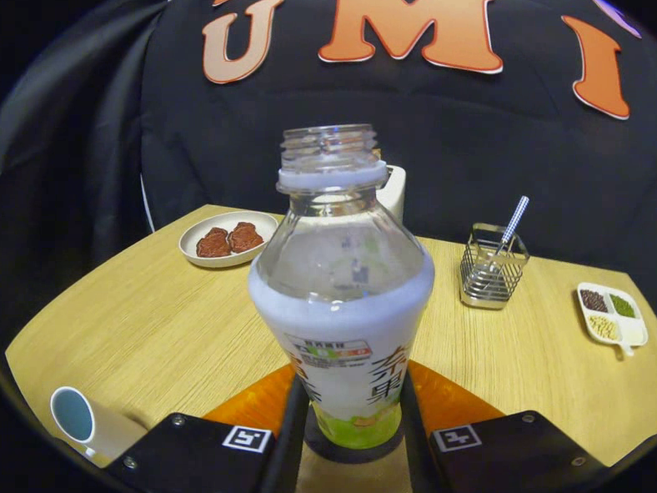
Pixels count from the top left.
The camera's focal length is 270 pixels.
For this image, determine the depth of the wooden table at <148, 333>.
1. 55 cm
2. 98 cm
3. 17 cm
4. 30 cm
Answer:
4
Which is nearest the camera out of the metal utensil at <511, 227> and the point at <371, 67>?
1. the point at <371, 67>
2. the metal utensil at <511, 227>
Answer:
2
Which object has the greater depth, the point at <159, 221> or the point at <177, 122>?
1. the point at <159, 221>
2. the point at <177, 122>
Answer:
1
